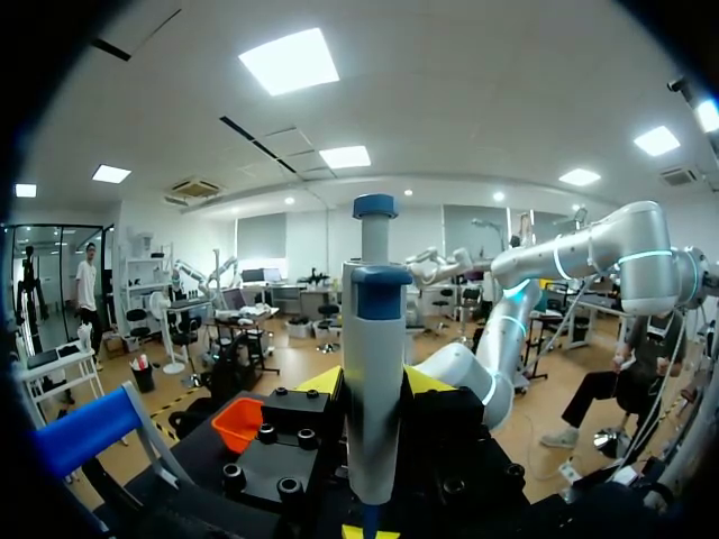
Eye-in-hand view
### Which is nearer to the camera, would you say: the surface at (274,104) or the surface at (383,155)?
surface at (274,104)

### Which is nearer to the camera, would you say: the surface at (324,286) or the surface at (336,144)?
surface at (336,144)

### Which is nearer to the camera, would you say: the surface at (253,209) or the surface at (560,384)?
surface at (560,384)

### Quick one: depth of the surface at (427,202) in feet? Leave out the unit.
15.9

